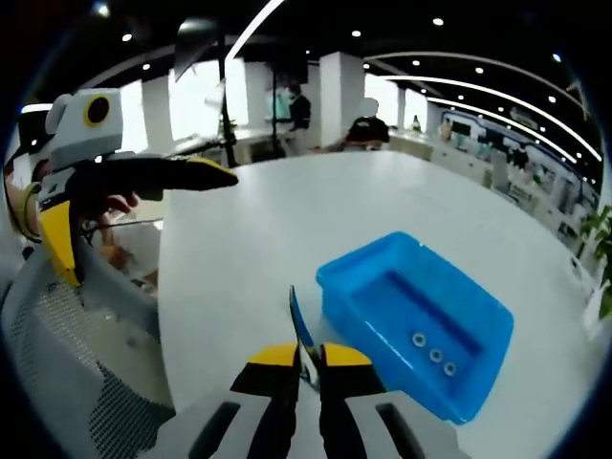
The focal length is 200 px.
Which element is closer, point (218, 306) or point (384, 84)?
point (218, 306)

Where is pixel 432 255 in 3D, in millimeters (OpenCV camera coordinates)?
(129, 11, 181)

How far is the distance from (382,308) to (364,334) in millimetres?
69

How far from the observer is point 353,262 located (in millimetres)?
184

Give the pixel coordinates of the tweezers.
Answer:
[297,319]

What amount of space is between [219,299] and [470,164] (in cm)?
270.8

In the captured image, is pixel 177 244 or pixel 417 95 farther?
pixel 417 95

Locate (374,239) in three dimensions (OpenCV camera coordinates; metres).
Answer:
(0.101, -0.009, 0.297)

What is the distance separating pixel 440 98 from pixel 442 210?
685.2cm

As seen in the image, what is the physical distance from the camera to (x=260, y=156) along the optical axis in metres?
2.44

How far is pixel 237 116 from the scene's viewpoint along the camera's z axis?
324.3 cm

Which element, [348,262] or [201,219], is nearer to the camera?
[348,262]

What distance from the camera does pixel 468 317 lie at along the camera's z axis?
0.15 meters

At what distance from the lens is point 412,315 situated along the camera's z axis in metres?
0.18

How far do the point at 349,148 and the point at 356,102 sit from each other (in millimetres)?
2075

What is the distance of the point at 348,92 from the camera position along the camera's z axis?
295.2 centimetres

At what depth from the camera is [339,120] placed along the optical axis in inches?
126.91

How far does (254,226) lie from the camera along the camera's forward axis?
0.33 meters
